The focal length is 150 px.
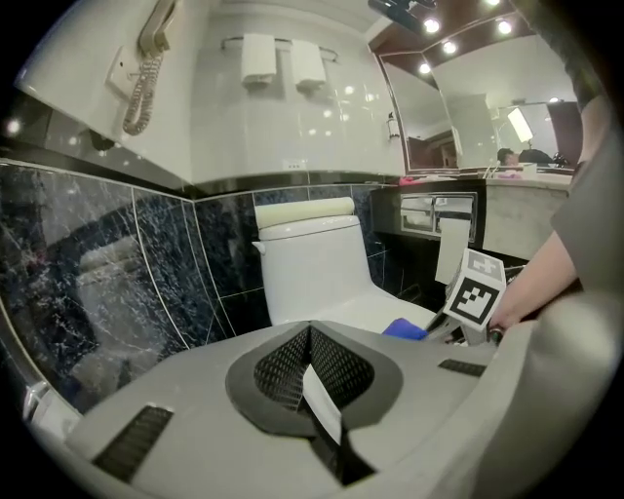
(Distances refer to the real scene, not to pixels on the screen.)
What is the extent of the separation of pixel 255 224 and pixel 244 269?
19.0cm

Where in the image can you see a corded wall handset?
(146, 58)

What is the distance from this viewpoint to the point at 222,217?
1.654 feet

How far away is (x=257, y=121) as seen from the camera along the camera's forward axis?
0.465 m

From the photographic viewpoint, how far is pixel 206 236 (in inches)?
19.39

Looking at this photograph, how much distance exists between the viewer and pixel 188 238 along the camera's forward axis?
1.245 ft

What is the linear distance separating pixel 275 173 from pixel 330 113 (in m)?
0.427

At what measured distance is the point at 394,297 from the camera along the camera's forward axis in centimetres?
48.2

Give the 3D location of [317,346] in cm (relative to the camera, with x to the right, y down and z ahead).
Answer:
(0.6, 6.9, 9.2)

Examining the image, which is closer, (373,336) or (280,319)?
(373,336)

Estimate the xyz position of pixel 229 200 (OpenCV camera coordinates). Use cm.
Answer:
(-29.8, -17.9, 50.0)

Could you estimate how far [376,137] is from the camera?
0.683 m

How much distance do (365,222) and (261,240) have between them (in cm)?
55.3

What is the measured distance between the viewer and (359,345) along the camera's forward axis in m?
0.069

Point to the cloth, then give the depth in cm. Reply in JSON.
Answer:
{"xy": [404, 329], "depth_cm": 23.7}

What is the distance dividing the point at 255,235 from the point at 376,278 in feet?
2.500

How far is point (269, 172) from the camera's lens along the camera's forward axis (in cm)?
53.3

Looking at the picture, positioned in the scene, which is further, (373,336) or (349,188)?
(349,188)
